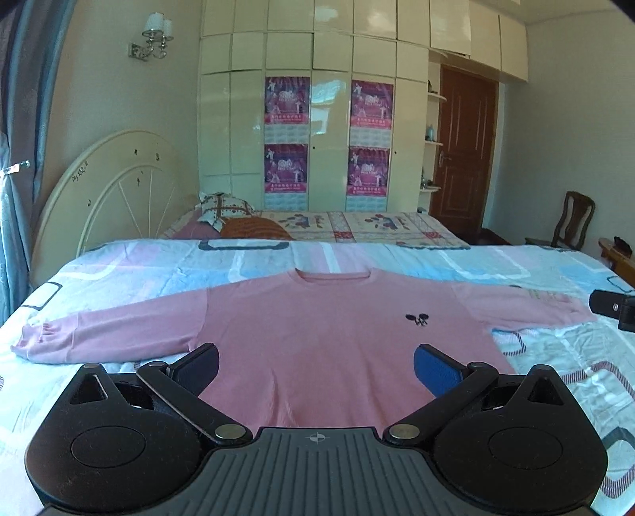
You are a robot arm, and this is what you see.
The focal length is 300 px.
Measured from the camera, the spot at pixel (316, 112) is 223.4 cm away.
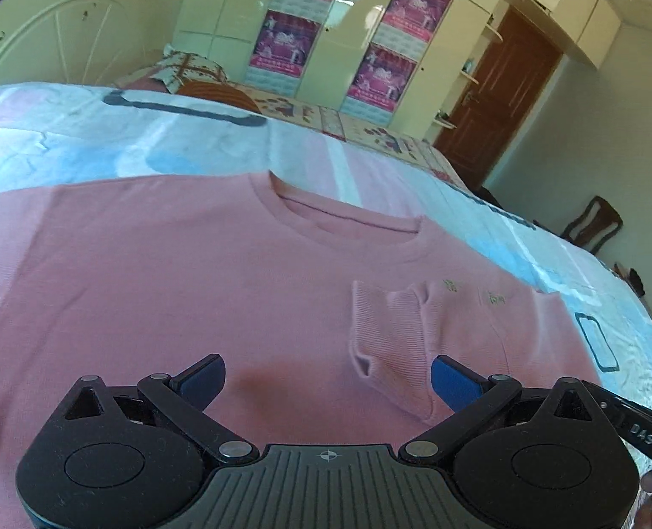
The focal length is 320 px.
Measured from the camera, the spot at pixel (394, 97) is 209.9 cm away.
